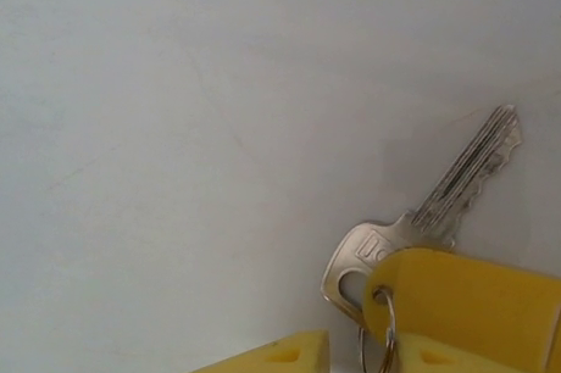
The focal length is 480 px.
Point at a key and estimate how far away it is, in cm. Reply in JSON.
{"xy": [431, 227], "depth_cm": 9.6}
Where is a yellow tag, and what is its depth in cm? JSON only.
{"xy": [542, 324], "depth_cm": 9.1}
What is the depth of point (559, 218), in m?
0.092
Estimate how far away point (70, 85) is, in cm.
11.2
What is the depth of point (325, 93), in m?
0.100
